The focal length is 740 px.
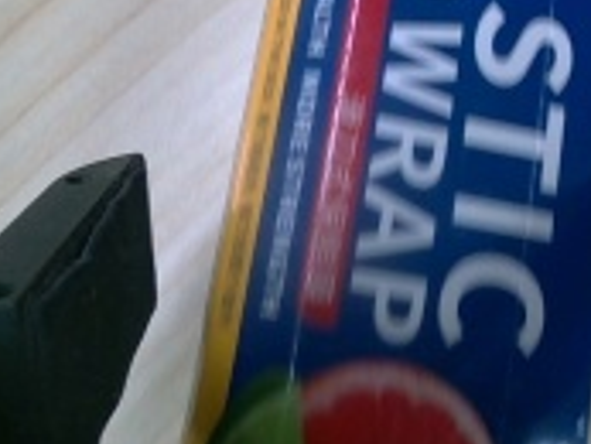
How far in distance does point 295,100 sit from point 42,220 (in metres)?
0.037

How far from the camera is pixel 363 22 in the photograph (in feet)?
0.331

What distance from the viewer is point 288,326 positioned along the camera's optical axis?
0.094m

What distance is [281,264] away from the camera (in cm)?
9.4

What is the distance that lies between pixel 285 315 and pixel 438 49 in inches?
1.55

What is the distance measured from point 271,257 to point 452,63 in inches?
1.30

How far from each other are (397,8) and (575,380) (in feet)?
0.174

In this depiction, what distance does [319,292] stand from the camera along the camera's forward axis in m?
0.088

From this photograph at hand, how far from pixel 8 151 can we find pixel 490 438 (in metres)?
0.106

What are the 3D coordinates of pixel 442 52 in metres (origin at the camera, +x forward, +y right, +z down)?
(0.090, 0.018, -0.021)

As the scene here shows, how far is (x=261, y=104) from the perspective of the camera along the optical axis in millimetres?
96

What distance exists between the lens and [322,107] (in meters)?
0.096

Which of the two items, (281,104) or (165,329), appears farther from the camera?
(165,329)

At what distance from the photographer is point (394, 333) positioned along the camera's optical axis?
0.081 m

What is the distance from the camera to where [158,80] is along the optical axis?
149 mm

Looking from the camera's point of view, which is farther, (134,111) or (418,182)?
(134,111)

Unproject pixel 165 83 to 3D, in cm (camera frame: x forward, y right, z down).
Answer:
(14.9, -2.6, -2.8)

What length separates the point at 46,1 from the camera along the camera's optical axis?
15.0 centimetres

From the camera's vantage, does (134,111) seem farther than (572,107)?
Yes

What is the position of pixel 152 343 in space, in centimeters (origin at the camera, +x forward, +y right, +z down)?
(14.6, -2.7, 2.3)

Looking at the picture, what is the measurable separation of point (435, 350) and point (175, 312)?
0.076 m
